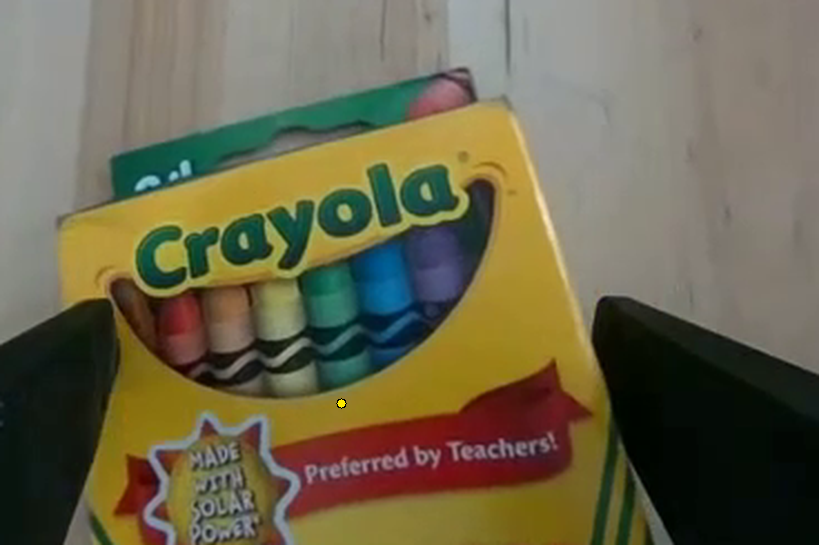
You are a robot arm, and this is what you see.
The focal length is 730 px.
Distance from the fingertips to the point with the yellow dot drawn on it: 0.014 m.
